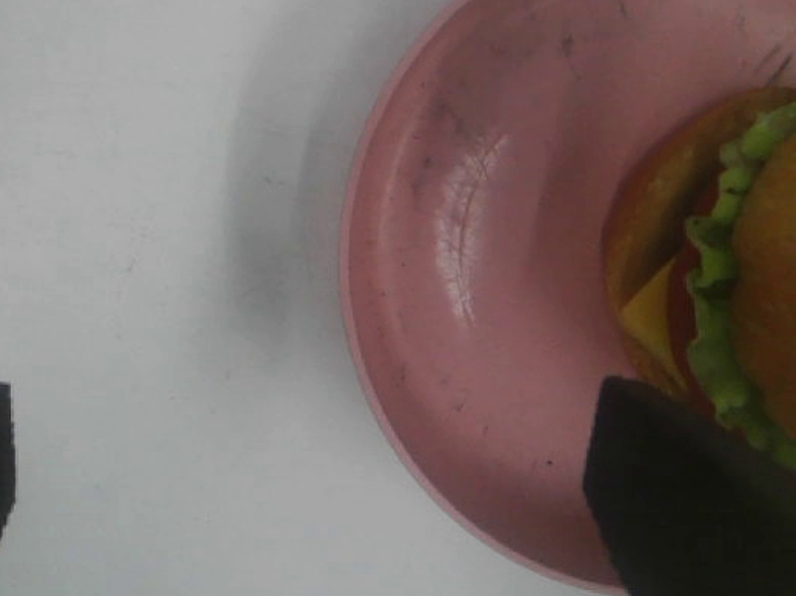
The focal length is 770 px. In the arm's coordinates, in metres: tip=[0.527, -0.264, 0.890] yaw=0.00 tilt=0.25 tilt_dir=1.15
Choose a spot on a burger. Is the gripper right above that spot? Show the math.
Burger: pixel (722, 284)
Where the gripper would land: (250, 275)
Gap right in the image ≈ 0.119 m
Gap up in the image ≈ 0.008 m
Image right, in the arm's axes = (cos(yaw), sin(yaw)) = (cos(0.00), sin(0.00)) = (1.000, 0.000)
Image up, in the arm's axes = (-sin(yaw), cos(yaw)) = (0.000, 1.000)
Move = gap right * image right + gap up * image up = 0.119 * (1.000, 0.000) + 0.008 * (0.000, 1.000) = (0.119, 0.008) m
New position = tip + move = (0.527, -0.264) + (0.119, 0.008) = (0.646, -0.256) m
Length of the move = sqrt(0.119^2 + 0.008^2) = 0.119 m
Lined up (within 0.02 m)? 0.119 >= 0.02, so no
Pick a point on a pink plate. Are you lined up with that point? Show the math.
Pink plate: pixel (473, 205)
Where the gripper would land: (250, 275)
Gap right in the image ≈ 0.074 m
Gap up in the image ≈ 0.023 m
Image right, in the arm's axes = (cos(yaw), sin(yaw)) = (cos(0.00), sin(0.00)) = (1.000, 0.000)
Image up, in the arm's axes = (-sin(yaw), cos(yaw)) = (0.000, 1.000)
Move = gap right * image right + gap up * image up = 0.074 * (1.000, 0.000) + 0.023 * (0.000, 1.000) = (0.074, 0.023) m
New position = tip + move = (0.527, -0.264) + (0.074, 0.023) = (0.601, -0.241) m
Length of the move = sqrt(0.074^2 + 0.023^2) = 0.077 m
Lined up (within 0.02 m)? 0.077 >= 0.02, so no
